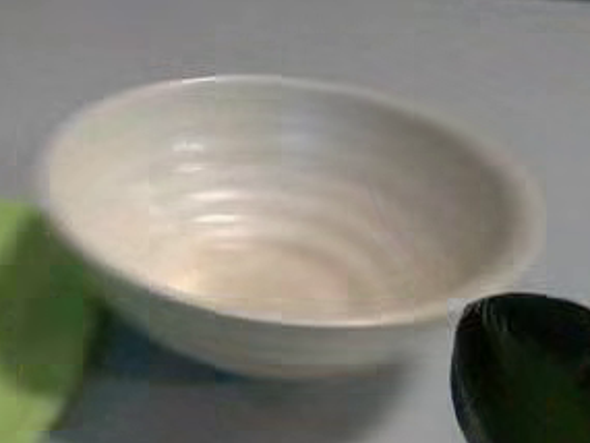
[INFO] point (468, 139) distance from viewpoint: 295 mm.
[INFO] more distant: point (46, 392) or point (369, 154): Point (369, 154).
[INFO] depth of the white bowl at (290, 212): 318 mm.
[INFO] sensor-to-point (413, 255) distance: 287 mm.
